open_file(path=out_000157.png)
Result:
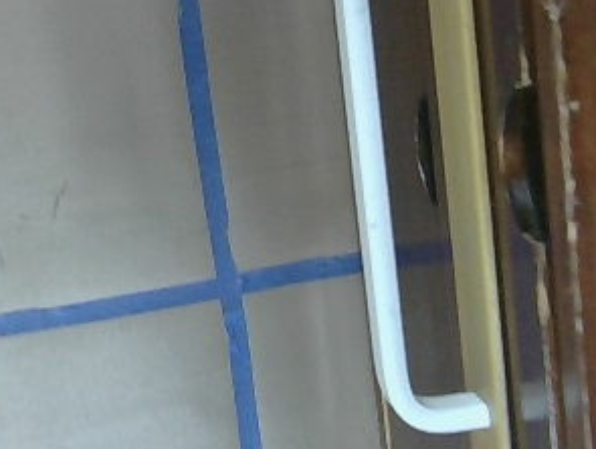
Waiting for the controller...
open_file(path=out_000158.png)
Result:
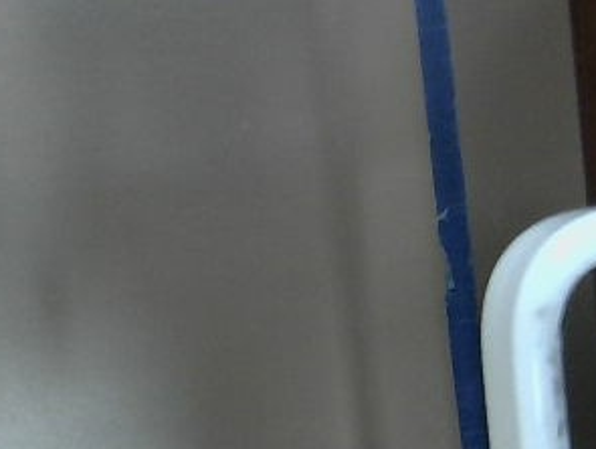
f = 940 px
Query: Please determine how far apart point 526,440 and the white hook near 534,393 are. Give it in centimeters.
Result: 0.8 cm
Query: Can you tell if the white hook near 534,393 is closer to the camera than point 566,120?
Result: Yes
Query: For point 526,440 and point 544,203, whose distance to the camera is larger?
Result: Point 544,203
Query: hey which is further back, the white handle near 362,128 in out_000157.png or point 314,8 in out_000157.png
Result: Point 314,8 in out_000157.png
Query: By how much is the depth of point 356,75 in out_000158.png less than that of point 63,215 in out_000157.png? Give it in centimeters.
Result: 12.0 cm
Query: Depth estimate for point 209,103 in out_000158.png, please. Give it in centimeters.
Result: 28.3 cm
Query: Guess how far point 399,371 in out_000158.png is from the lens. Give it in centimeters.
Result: 29.4 cm
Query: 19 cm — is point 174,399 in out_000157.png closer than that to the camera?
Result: No
